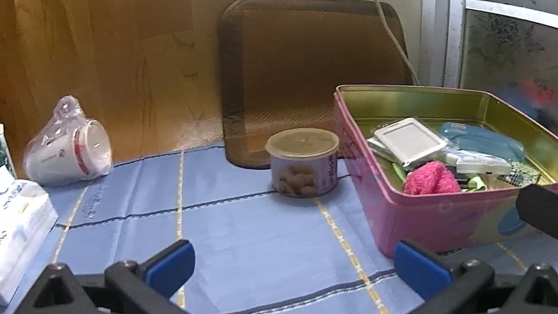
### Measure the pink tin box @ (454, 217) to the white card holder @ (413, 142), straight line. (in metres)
0.174 metres

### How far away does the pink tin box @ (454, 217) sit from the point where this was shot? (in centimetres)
25.9 centimetres

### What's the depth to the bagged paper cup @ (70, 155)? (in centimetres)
39.7 centimetres

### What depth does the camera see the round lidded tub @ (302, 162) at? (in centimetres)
35.2 centimetres

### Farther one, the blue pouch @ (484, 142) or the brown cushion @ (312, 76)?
the brown cushion

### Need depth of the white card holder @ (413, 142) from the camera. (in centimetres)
41.3 centimetres

